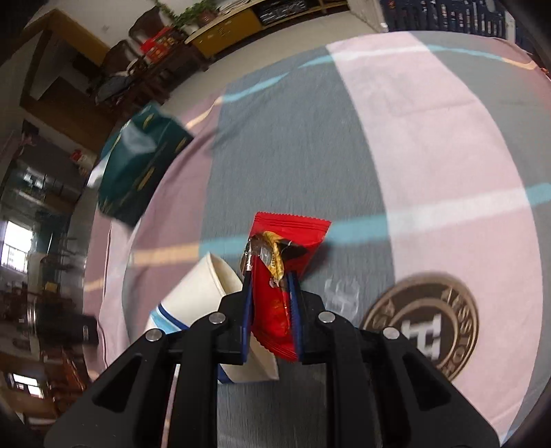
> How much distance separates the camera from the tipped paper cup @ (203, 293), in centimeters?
11.7 cm
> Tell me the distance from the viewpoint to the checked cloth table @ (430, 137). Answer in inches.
4.8 in
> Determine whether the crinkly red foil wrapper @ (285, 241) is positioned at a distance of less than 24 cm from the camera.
yes
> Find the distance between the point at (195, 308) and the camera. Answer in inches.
4.4 in
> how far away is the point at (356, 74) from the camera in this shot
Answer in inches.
6.7 in
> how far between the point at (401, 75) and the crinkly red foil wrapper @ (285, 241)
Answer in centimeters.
20.4 cm
